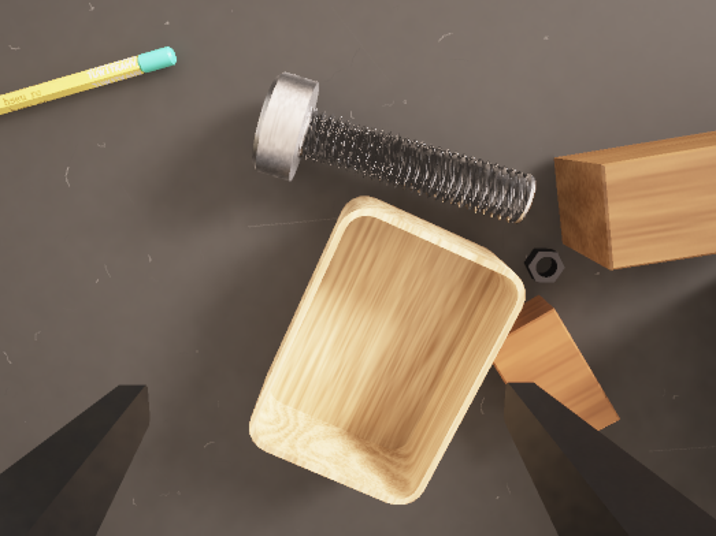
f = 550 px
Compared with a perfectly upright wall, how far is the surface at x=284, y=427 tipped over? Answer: Approx. 0 degrees
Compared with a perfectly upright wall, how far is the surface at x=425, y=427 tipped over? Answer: Approx. 1 degree
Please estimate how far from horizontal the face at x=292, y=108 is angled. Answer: Approx. 22 degrees
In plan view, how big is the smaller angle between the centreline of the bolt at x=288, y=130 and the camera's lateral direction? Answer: Approx. 17 degrees
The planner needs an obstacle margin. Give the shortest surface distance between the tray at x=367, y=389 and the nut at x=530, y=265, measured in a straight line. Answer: Approx. 10 millimeters
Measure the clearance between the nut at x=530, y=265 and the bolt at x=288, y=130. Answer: Approx. 21 millimeters
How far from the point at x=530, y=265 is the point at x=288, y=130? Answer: Approx. 113 millimeters
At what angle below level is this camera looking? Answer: Approx. 76 degrees
